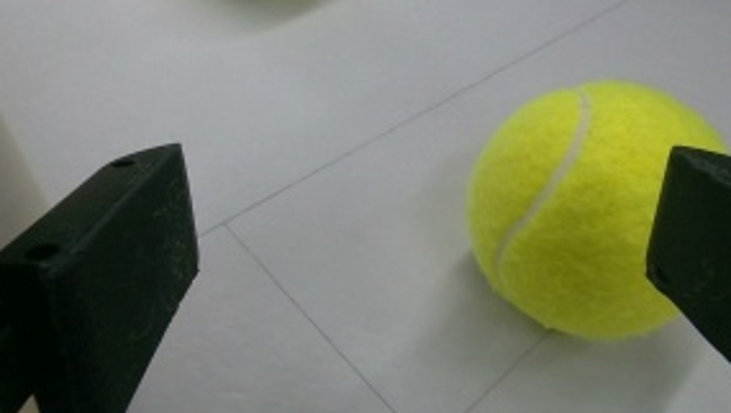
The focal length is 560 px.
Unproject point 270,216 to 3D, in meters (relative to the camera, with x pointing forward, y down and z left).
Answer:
(0.178, 0.003, 0.030)

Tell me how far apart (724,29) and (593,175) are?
0.753ft

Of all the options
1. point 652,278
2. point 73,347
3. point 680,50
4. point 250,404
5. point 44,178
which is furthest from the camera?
point 680,50

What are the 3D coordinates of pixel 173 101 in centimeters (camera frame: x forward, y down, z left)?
(21.3, -3.9, 7.2)

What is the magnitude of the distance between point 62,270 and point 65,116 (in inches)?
6.34

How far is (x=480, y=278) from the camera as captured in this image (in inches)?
6.58

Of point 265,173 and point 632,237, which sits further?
point 265,173

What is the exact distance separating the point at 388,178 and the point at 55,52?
14.7cm

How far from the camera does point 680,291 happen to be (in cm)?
8.7

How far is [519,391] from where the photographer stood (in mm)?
143

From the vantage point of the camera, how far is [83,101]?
0.209 metres

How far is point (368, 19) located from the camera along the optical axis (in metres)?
0.261

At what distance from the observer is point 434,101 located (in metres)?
0.223

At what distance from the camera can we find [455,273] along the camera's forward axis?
0.168 m

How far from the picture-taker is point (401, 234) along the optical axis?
6.95 inches

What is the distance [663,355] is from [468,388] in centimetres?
5.9

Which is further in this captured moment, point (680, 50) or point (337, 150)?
point (680, 50)

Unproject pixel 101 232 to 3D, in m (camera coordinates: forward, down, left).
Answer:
(0.072, 0.003, 0.034)

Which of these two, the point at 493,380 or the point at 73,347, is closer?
the point at 73,347

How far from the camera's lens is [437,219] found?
0.595 ft

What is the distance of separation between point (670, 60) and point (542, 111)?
0.165m

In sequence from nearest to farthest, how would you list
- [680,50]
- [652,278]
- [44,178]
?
[652,278] < [44,178] < [680,50]

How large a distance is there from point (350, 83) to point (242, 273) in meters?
0.099
